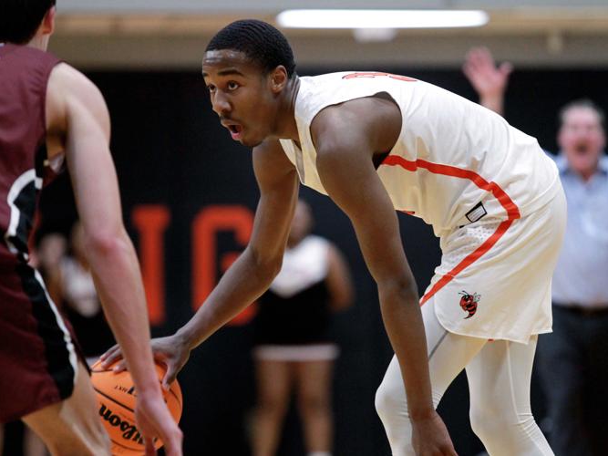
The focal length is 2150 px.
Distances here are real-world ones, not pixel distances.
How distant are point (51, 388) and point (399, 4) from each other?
987 cm

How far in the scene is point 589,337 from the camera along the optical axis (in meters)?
12.4

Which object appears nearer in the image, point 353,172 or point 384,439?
point 353,172

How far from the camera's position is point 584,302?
40.7 feet

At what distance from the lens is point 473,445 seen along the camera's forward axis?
54.2 ft

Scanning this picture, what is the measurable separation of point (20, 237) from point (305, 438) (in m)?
12.1

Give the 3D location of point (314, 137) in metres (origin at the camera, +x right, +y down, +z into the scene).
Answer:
(0.03, -0.27, 6.47)

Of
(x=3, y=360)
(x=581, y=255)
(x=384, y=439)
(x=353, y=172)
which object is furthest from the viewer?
(x=384, y=439)

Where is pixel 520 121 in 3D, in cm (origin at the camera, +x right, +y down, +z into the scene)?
(174, -86, 1731)

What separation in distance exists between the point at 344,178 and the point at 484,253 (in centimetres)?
83

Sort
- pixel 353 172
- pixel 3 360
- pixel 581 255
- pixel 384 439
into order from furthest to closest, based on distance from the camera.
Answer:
pixel 384 439 > pixel 581 255 > pixel 353 172 > pixel 3 360

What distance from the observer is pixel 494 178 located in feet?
22.3

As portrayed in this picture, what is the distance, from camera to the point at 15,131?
5.04m

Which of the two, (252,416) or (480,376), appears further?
(252,416)

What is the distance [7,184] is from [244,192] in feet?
40.5

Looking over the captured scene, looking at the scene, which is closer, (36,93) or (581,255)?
(36,93)

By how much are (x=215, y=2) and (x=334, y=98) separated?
834 centimetres

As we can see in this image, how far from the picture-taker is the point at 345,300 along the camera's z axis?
52.8 feet

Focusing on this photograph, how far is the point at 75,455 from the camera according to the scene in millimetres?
5113

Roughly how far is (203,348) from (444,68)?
9.72 ft

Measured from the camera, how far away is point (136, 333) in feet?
16.7

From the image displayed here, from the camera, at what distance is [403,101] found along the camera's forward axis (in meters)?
6.78

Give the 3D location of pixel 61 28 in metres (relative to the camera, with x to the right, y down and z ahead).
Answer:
(-1.87, -1.54, 16.58)
